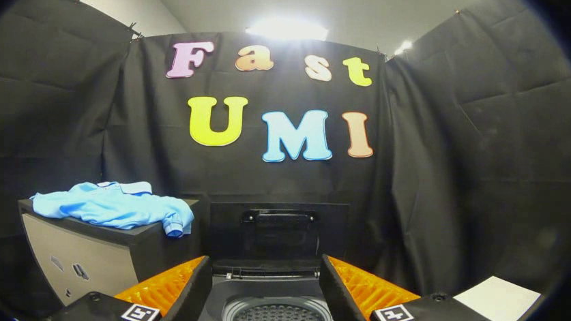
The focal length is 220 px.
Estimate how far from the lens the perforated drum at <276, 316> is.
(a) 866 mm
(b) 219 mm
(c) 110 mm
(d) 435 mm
(d) 435 mm
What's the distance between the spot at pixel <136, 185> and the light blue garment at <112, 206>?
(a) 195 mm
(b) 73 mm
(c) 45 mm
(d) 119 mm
(a) 195 mm
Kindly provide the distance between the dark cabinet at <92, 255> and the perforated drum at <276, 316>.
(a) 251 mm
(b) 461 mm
(b) 461 mm
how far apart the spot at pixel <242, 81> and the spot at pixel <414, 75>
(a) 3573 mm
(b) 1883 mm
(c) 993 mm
(c) 993 mm
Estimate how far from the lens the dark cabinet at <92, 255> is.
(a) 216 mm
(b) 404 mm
(a) 216 mm
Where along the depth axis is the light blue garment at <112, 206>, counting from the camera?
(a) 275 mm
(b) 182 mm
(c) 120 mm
(a) 275 mm
